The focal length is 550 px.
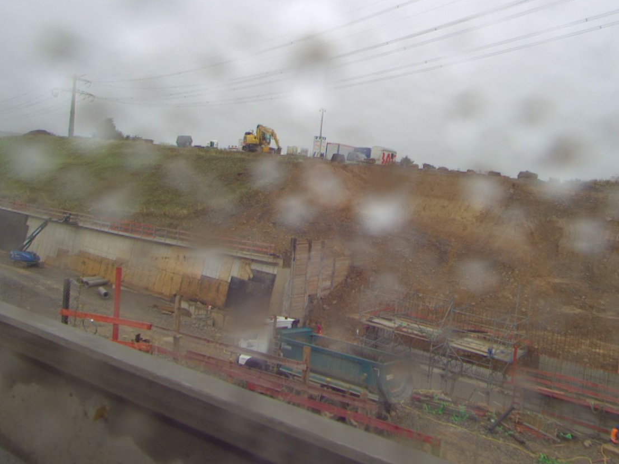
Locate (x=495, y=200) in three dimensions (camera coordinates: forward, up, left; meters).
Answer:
(57.67, 3.18, -19.61)

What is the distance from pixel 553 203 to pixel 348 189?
21227 mm

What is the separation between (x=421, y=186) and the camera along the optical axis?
63.1m

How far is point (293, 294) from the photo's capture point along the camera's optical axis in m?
47.2

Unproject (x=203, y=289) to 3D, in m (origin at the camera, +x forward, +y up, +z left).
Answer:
(49.96, -4.94, 9.42)

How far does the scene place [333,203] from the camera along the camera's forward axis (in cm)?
5672

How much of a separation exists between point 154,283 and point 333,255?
57.5 ft

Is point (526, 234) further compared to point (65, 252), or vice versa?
point (65, 252)

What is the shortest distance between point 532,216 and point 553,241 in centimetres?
330

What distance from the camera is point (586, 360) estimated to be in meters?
35.6

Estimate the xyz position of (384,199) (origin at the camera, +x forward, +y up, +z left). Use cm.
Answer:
(6133, 349, -839)

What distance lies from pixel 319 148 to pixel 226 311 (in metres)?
30.8

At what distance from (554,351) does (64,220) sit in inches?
2066

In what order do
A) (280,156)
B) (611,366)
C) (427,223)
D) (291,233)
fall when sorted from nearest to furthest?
(611,366) → (291,233) → (427,223) → (280,156)

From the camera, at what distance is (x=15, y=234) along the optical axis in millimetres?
74922

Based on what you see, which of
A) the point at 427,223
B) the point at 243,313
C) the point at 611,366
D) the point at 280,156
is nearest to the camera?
the point at 611,366

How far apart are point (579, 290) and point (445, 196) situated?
17.9 m

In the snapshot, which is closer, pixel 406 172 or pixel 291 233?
pixel 291 233

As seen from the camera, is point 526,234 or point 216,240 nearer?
point 216,240

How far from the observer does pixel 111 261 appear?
59268 mm

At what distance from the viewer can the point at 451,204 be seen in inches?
2341

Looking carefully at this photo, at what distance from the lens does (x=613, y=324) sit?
41.1 meters

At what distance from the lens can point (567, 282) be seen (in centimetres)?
4741
